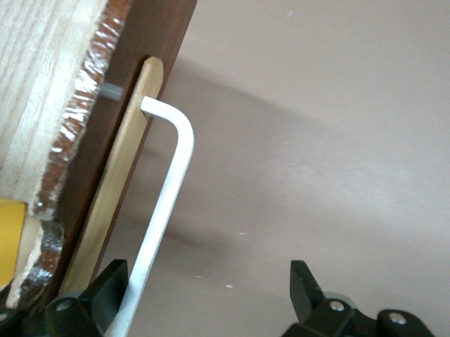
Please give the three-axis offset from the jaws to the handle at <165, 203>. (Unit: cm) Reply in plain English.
2.0 centimeters left, 4.9 centimeters up and 2.6 centimeters back from the fingertips.
